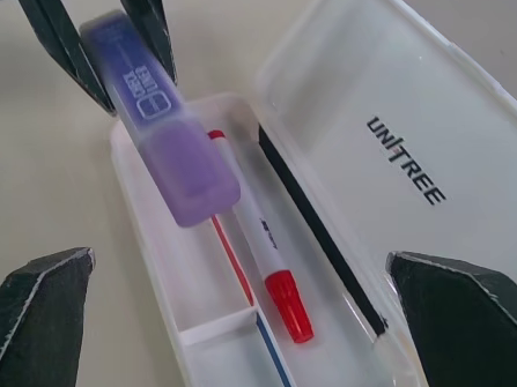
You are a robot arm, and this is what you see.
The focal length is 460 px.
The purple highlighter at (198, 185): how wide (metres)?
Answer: 0.023 metres
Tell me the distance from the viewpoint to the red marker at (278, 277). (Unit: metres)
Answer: 0.206 metres
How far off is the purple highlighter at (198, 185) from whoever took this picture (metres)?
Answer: 0.152 metres
